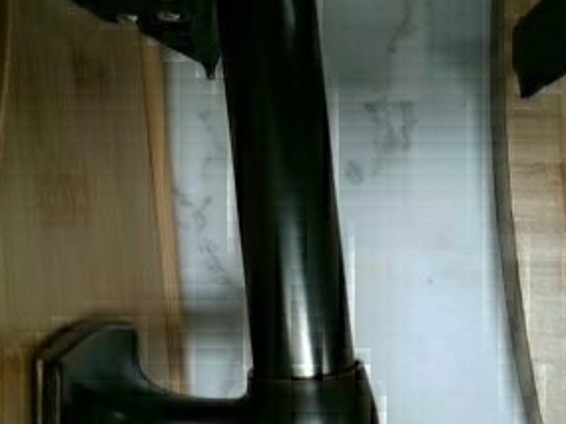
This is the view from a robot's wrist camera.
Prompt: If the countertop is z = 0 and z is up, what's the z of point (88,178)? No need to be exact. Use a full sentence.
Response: Relative to the countertop, the height of point (88,178) is 3 in.

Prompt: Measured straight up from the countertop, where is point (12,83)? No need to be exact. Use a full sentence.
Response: Point (12,83) is 4 in above the countertop.

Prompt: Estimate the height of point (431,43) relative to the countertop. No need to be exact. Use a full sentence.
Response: Point (431,43) is 0 in above the countertop.

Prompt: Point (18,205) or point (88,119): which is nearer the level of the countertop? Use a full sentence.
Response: The one that's lower is point (88,119).

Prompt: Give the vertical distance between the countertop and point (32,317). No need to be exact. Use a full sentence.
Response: Point (32,317) is 4 in above the countertop.

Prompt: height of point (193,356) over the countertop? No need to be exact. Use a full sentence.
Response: Point (193,356) is 0 in above the countertop.

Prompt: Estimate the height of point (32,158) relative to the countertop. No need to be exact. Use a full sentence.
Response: Measured up from the countertop, point (32,158) is at 4 in.

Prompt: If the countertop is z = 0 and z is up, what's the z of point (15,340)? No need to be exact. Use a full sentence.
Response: Point (15,340) is 4 in above the countertop.

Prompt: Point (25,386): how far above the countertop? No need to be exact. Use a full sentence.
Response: Relative to the countertop, the height of point (25,386) is 4 in.

